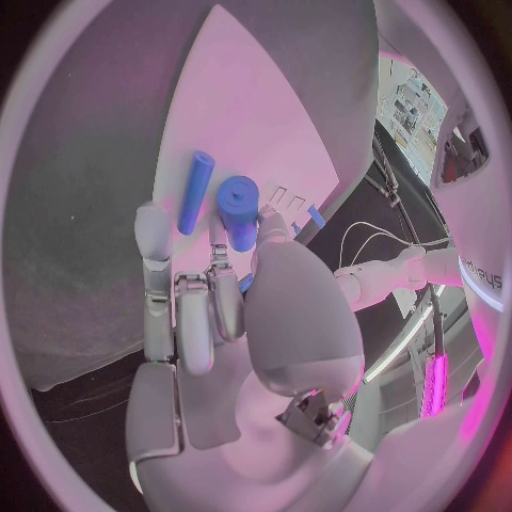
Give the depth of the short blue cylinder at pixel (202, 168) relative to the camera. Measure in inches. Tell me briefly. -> Looks like 2.9 inches.
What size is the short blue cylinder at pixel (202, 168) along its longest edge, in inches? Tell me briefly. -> close to 1.9 inches
